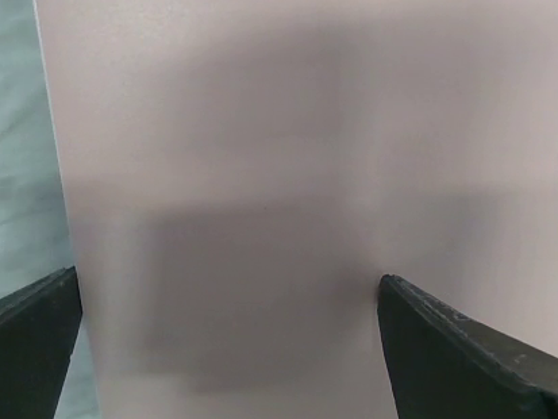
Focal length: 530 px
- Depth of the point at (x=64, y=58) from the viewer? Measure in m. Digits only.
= 0.143
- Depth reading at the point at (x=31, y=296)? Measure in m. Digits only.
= 0.116
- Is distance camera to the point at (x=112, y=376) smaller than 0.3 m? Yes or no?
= Yes
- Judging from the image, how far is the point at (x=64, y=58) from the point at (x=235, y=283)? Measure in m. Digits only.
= 0.081
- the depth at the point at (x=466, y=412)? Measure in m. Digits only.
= 0.090
